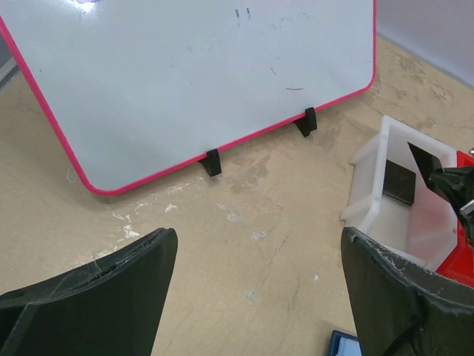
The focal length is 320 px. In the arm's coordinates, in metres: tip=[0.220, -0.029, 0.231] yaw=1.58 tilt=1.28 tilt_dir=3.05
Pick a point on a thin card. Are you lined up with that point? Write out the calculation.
Thin card: pixel (424, 160)
Where the gripper would land if lowered straight down: (200, 286)
Gap right in the image ~ 0.249 m
Gap up in the image ~ 0.150 m
Image right, in the arm's axes = (cos(yaw), sin(yaw)) = (cos(1.58), sin(1.58)) = (-0.009, 1.000)
Image up, in the arm's axes = (-sin(yaw), cos(yaw)) = (-1.000, -0.009)
Move = gap right * image right + gap up * image up = 0.249 * (-0.009, 1.000) + 0.150 * (-1.000, -0.009) = (-0.152, 0.248) m
Goal = tip + move = (0.220, -0.029) + (-0.152, 0.248) = (0.068, 0.219) m
Length of the move = sqrt((-0.152)**2 + 0.248**2) = 0.291 m
Lined up (within 0.02 m)? 0.291 >= 0.02, so no
